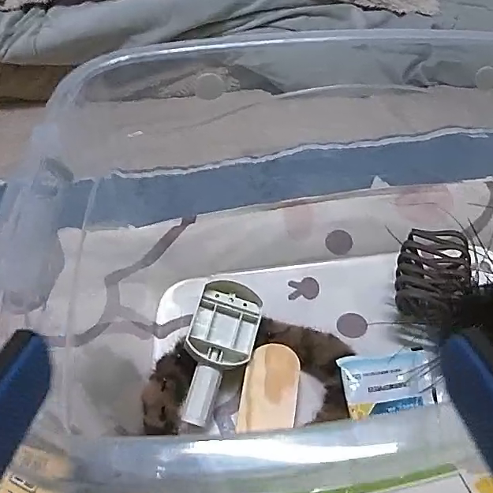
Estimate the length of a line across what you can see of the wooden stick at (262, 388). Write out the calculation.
Physical span ≈ 3.8 cm
Endpoints: (242, 386), (297, 393)
Span in the image = √((297 - 242)² + (393 - 386)²) = 55 px
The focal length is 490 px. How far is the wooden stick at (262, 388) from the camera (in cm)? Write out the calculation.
Distance from the camera = focal length · physical span / span in the image = 490 · 3.8 / 55 = 33.9 cm
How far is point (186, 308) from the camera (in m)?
0.396
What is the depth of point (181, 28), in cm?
62.1
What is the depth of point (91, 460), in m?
0.118
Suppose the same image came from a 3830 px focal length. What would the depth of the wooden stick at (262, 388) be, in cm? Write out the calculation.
Distance from the camera = focal length · physical span / span in the image = 3830 · 3.8 / 55 = 264.6 cm
